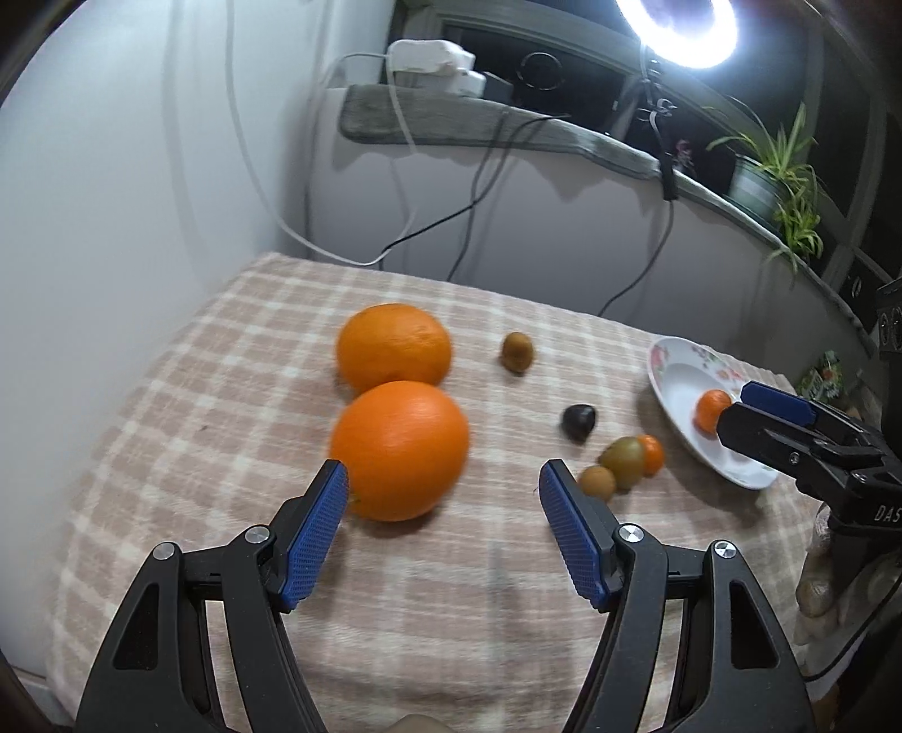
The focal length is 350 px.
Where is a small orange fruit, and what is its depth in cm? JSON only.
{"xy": [402, 438], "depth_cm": 14.1}
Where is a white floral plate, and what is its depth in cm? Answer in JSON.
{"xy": [684, 370], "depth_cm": 29.0}
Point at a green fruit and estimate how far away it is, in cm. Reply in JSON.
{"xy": [624, 456], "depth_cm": 19.2}
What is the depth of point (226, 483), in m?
0.158
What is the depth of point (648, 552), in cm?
6.4
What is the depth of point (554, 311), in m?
0.348
